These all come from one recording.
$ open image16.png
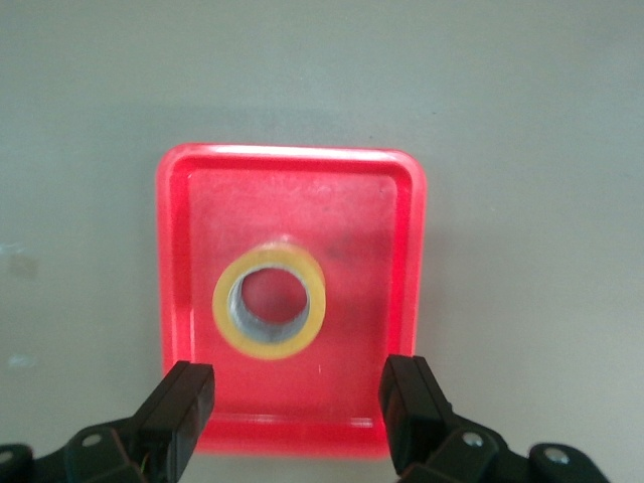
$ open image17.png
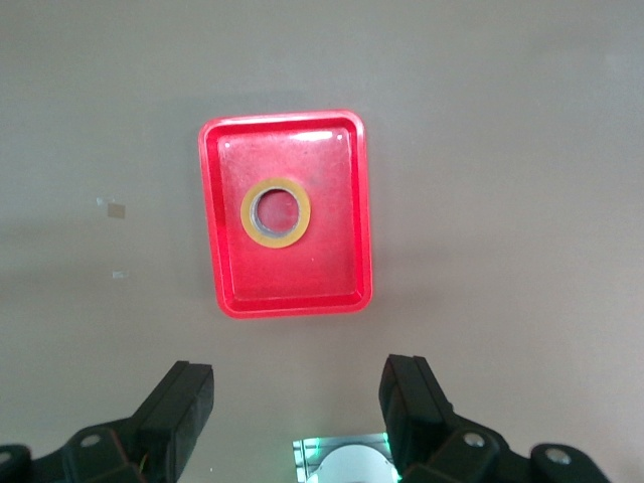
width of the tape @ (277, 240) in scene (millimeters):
110
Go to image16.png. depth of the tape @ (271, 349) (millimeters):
390
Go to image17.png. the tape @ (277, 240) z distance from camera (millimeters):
629
